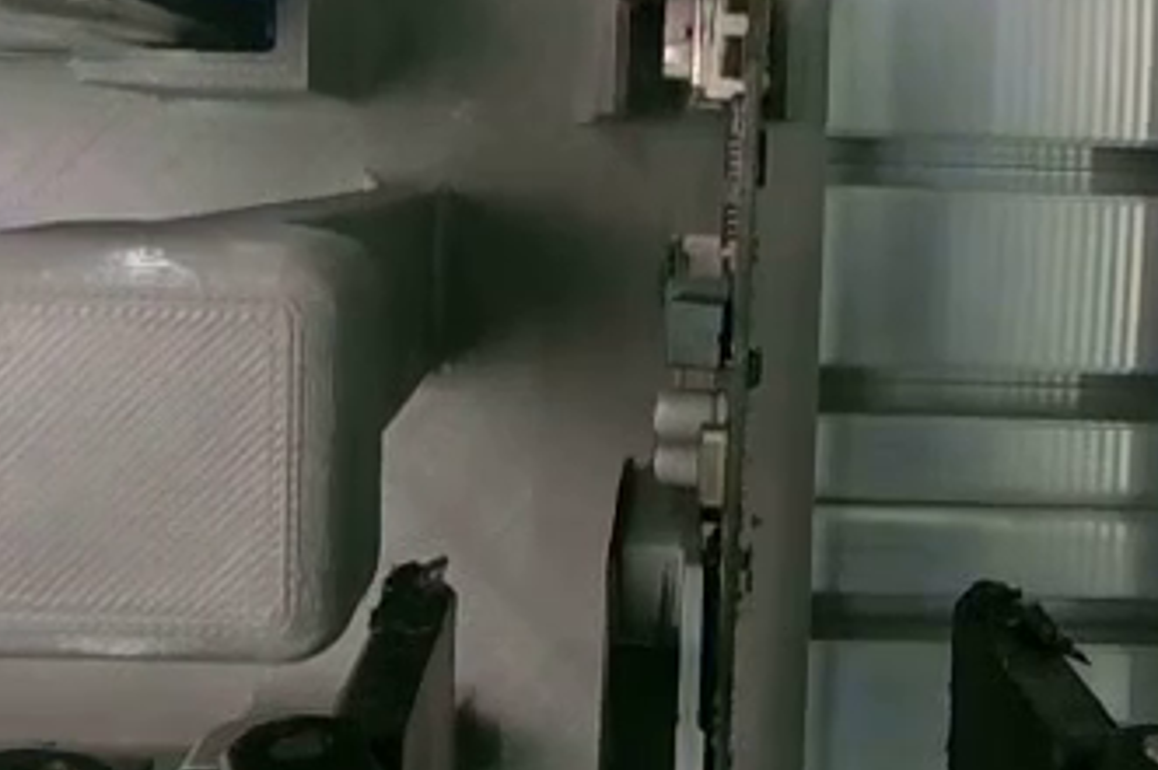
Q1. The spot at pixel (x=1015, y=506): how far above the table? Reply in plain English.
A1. It's 0.000 m up.

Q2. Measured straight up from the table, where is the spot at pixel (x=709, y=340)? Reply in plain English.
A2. It's 0.075 m up.

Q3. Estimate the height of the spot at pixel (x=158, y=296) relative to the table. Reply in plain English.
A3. Its height is 0.142 m.

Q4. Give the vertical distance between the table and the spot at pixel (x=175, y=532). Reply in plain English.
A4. Its height is 0.142 m.

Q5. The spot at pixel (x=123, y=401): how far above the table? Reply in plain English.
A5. It's 0.142 m up.

